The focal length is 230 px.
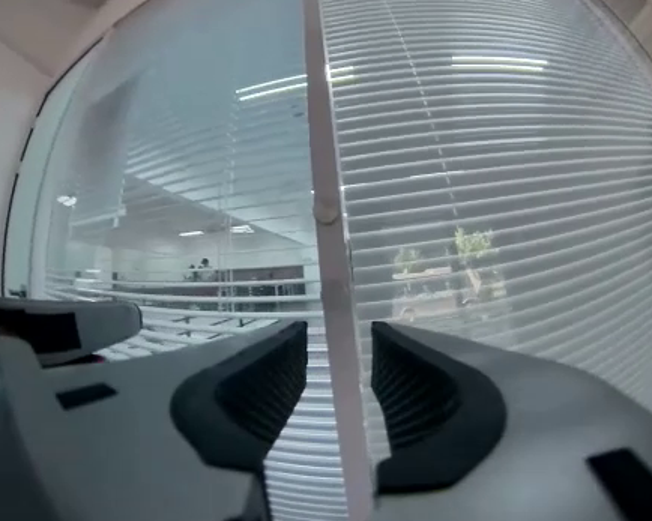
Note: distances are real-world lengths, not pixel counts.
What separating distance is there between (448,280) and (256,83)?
1.536 ft

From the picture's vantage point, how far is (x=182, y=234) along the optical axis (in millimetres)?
359

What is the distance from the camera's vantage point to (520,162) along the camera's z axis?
25.5cm

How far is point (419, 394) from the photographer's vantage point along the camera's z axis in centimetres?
7.6

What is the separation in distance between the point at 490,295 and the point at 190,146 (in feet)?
1.84

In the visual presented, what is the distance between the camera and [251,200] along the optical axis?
12.96 inches

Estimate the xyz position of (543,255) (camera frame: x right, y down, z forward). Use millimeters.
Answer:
(309, 8, 251)

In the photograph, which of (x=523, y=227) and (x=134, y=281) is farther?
(x=134, y=281)

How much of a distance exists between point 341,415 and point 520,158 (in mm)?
443

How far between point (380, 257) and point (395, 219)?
54 millimetres

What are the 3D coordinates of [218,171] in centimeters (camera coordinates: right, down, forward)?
(-18.5, -14.5, 34.5)

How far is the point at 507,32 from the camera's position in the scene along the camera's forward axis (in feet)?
0.79

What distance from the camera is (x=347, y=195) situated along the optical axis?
0.981ft

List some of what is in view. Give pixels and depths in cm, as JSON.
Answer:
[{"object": "white upright strip", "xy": [320, 134], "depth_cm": 28.8}]

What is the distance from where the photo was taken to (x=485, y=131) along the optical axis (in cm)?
26.4

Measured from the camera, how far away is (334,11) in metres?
0.31

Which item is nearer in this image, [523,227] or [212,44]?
[523,227]

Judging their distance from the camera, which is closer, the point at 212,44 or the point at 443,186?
the point at 443,186
